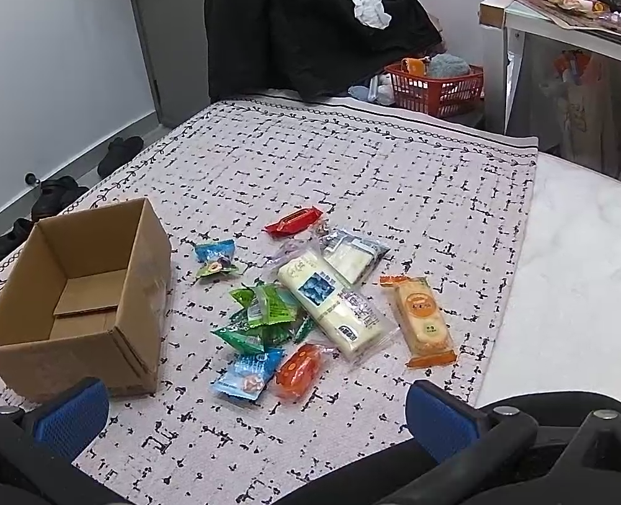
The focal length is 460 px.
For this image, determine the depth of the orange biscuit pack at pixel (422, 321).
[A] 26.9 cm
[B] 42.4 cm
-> [B] 42.4 cm
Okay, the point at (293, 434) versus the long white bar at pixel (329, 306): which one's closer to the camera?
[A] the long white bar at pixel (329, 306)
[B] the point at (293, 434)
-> [B] the point at (293, 434)
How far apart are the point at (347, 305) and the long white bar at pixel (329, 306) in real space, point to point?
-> 1.6 cm
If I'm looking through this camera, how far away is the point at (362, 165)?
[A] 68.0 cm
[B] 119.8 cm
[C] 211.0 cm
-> [A] 68.0 cm
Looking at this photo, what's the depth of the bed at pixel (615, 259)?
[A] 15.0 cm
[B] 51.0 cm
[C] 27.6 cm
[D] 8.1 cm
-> [B] 51.0 cm
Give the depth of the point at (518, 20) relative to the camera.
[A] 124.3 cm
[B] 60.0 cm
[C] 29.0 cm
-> [B] 60.0 cm
